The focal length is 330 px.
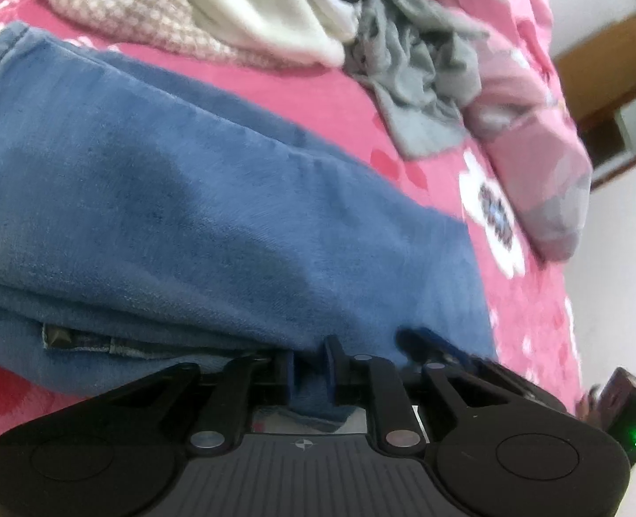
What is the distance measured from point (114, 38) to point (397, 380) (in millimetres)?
279

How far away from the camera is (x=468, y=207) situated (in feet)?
1.450

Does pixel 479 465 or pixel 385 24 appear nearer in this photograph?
pixel 479 465

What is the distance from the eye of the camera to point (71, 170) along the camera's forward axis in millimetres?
88

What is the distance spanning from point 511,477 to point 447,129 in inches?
21.28

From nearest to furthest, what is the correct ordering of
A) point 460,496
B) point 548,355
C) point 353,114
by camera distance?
point 460,496, point 353,114, point 548,355

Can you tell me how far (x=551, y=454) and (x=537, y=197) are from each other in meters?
0.662

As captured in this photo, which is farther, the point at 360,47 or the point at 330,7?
the point at 360,47

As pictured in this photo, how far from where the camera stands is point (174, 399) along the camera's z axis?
0.069 m

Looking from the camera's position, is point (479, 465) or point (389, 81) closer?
point (479, 465)

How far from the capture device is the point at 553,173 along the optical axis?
516 mm

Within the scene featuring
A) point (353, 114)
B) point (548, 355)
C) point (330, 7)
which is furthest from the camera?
point (548, 355)

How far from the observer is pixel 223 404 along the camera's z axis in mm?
70

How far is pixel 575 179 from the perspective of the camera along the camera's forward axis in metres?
0.489

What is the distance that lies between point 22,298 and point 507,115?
74.9cm

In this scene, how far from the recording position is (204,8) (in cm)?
20.2

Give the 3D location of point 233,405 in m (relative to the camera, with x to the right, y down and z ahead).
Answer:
(-0.019, 0.034, 0.070)

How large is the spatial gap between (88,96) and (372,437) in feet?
0.478

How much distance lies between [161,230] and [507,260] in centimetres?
51.9

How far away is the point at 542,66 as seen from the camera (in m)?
0.597

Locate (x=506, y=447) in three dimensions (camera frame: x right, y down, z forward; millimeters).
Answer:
(39, 38, 51)

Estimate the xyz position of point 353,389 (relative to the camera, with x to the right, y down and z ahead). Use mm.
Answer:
(10, 37, 90)

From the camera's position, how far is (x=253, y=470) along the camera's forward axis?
0.050m
